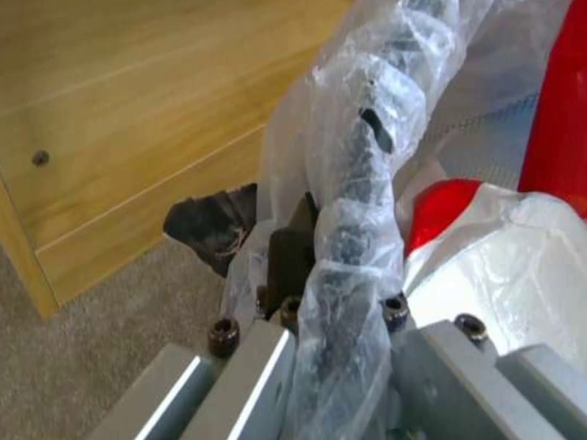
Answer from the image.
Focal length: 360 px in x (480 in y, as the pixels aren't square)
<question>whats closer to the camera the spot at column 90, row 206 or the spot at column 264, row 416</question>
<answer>spot at column 264, row 416</answer>
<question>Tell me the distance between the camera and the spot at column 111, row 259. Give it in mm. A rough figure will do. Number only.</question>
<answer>370</answer>
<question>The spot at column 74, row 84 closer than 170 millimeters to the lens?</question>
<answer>No.</answer>
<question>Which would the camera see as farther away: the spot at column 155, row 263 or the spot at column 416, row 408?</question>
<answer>spot at column 155, row 263</answer>
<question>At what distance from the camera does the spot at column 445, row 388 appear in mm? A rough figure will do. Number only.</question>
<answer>79</answer>
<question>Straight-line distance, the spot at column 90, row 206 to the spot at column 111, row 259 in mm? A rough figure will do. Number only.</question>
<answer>64</answer>
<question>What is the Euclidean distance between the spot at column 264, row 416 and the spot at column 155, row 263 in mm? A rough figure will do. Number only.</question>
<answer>361</answer>
